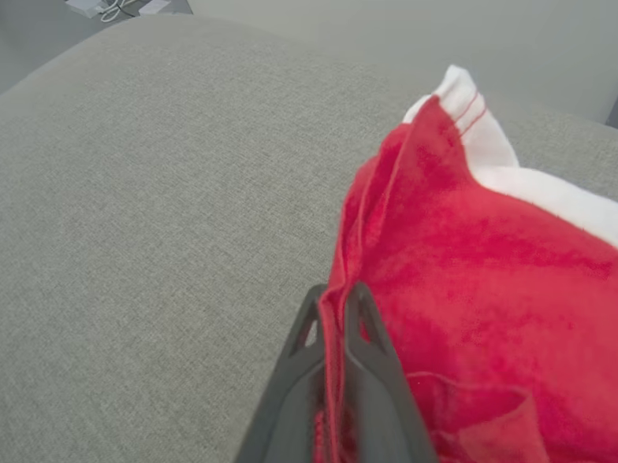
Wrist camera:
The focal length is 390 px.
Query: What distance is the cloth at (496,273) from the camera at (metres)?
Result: 0.150
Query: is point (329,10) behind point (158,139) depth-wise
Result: Yes.
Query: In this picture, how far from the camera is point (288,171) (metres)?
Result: 0.240
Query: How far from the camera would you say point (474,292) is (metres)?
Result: 0.142
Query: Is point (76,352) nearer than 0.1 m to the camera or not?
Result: No.
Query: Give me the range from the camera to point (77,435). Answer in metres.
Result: 0.170
